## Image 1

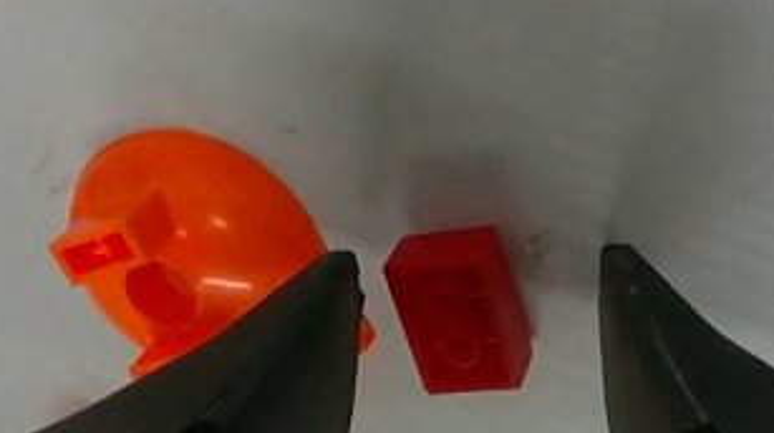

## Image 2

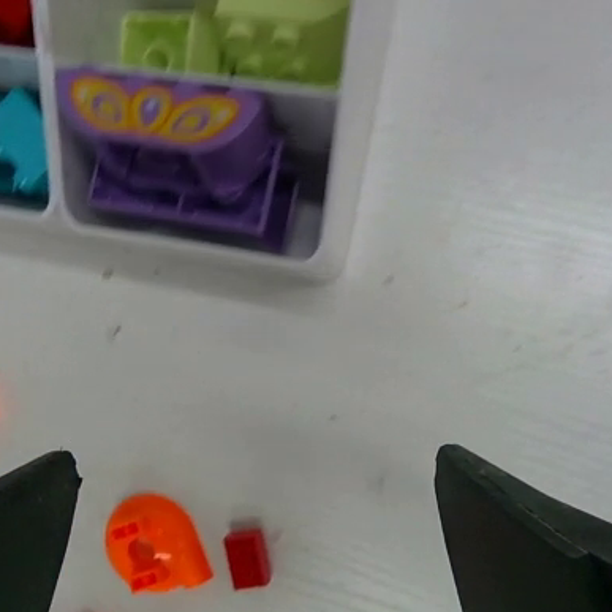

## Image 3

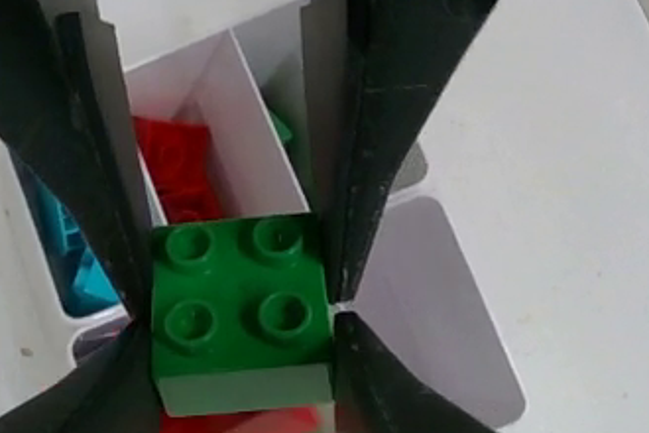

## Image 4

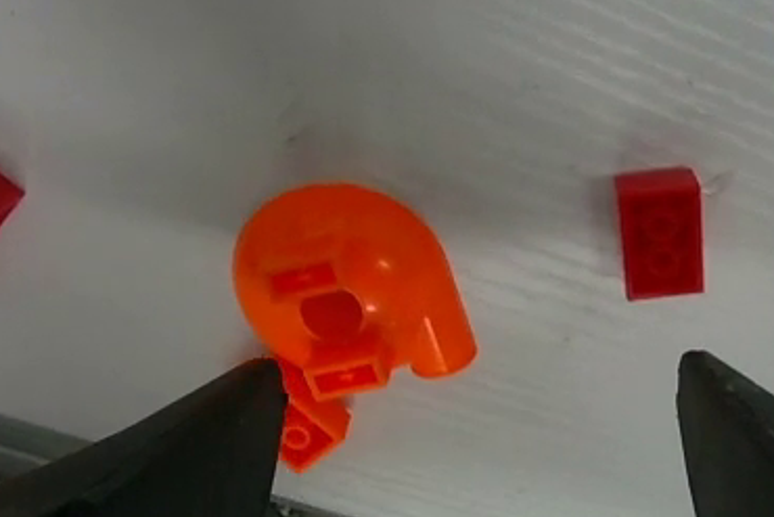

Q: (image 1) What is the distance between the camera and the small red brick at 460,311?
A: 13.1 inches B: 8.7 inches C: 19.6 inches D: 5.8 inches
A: D
